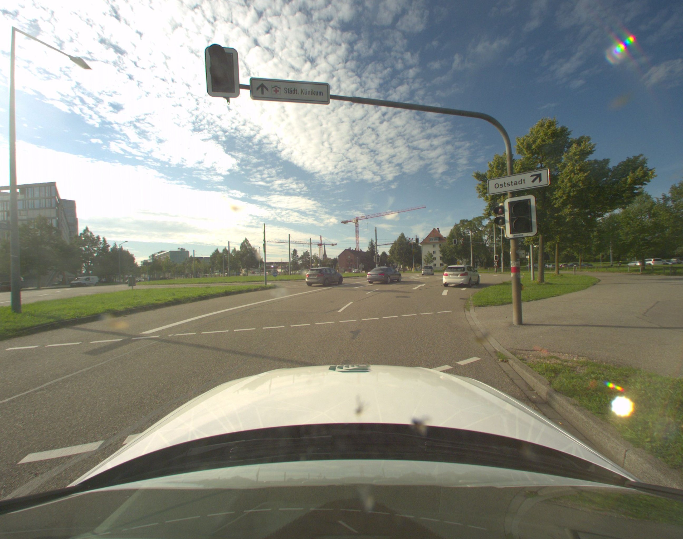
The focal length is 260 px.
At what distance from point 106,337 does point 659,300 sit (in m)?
16.0

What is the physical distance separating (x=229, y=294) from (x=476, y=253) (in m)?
59.2

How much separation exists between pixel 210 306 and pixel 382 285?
12.5m

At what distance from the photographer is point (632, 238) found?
26434mm

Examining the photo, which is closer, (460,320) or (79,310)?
(460,320)

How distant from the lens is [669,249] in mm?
26461

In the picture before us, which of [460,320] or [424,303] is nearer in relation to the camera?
[460,320]

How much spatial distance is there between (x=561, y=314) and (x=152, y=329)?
36.2ft

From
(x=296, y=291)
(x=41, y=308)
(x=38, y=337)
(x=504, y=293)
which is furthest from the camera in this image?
(x=296, y=291)

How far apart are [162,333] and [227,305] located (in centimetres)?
461

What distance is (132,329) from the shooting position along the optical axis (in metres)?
6.59

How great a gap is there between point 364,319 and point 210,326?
4223 millimetres

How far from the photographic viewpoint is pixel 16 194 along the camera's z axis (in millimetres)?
8342

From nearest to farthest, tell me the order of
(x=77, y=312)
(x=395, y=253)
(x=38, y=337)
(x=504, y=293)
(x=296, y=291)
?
(x=38, y=337)
(x=77, y=312)
(x=504, y=293)
(x=296, y=291)
(x=395, y=253)

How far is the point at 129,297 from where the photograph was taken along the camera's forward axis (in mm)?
12580

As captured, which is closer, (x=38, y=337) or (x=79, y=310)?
(x=38, y=337)

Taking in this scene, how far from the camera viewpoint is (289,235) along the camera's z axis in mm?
52452

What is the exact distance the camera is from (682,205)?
56.9 feet

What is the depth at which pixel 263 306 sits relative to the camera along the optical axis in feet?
33.9

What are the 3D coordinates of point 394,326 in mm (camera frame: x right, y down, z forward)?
(1241, 1488, 6576)

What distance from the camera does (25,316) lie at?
7.56 m

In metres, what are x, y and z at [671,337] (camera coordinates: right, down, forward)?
(6.01, 1.26, 4.72)

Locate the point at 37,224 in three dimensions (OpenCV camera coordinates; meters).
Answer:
(-56.36, -7.76, 46.55)
